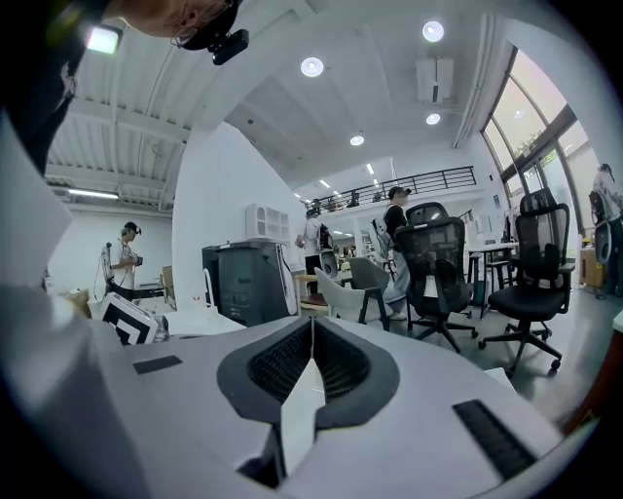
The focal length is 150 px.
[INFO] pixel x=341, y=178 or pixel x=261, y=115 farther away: pixel x=341, y=178
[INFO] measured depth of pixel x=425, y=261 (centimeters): 92.0
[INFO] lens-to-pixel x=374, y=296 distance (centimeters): 85.8
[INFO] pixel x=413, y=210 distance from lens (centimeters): 90.9
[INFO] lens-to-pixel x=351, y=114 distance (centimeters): 416.2
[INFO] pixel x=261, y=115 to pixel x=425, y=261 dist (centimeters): 633.9
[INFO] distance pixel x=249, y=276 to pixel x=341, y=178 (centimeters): 694.8
